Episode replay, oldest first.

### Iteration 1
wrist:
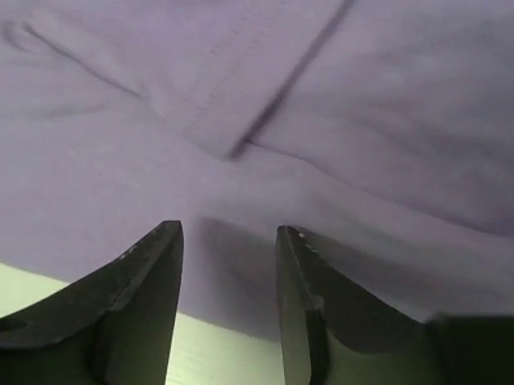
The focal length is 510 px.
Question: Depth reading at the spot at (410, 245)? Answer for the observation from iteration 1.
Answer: 5.6 inches


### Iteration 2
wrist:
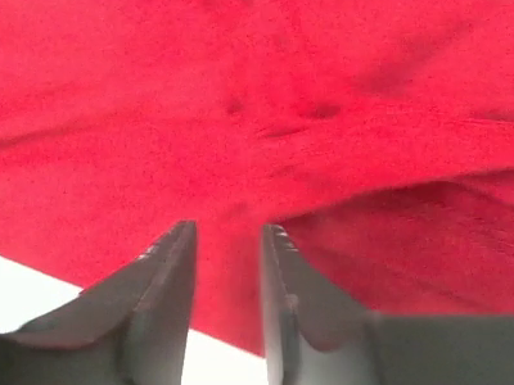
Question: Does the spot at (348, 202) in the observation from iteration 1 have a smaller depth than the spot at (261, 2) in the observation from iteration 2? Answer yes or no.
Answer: yes

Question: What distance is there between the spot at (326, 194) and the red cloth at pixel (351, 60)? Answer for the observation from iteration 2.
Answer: 1.8 inches

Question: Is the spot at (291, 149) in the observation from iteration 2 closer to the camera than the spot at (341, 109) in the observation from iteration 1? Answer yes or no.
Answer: no

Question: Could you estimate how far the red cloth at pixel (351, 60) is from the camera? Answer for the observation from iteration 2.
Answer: 6.3 inches

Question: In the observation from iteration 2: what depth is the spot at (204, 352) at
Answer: 8.0 inches

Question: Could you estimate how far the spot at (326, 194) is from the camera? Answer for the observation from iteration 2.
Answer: 6.7 inches

